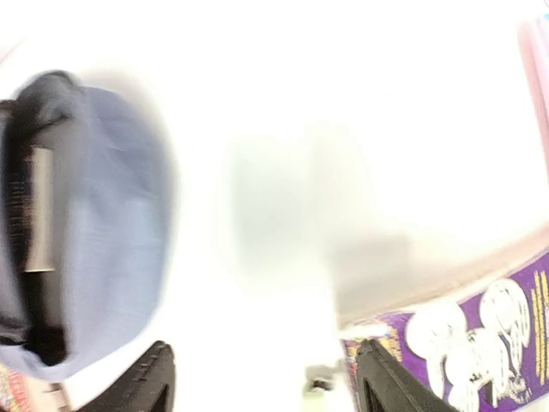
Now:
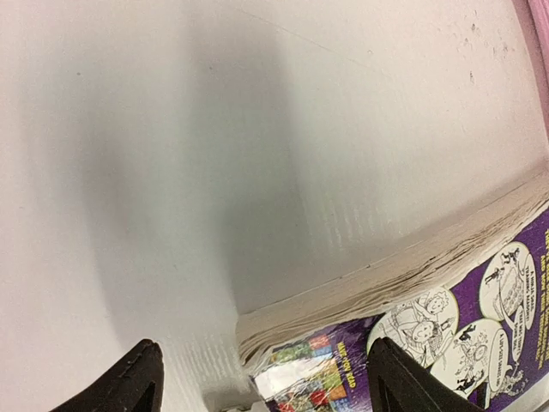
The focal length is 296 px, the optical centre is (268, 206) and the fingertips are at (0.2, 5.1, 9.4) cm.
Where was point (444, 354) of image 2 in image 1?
[456, 350]
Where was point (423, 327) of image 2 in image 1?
[442, 328]
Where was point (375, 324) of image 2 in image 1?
[409, 319]
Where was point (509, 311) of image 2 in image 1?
[504, 326]
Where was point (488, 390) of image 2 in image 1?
[494, 390]
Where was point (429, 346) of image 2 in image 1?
[447, 342]
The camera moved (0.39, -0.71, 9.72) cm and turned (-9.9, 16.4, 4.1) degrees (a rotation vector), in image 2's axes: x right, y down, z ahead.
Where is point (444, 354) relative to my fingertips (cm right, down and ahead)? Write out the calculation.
Match in image 1: (456, 350)
Lens distortion: too large to triangulate
Estimated depth ≈ 10.1 cm
Right of the camera ≈ 7.6 cm
Down from the camera ≈ 6.4 cm
From the fingertips = (right, down, depth) - fingertips = (7.6, 6.4, 10.1) - (0.2, 5.1, 9.4) = (7.4, 1.3, 0.7) cm
Between the fingers? no
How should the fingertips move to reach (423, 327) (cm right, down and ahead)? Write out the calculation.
Match in image 1: (442, 328)
Lens distortion: too large to triangulate
Estimated depth ≈ 9.9 cm
Right of the camera ≈ 6.1 cm
Down from the camera ≈ 4.7 cm
From the fingertips = (right, down, depth) - fingertips = (6.1, 4.7, 9.9) - (0.2, 5.1, 9.4) = (5.9, -0.4, 0.5) cm
Between the fingers? no
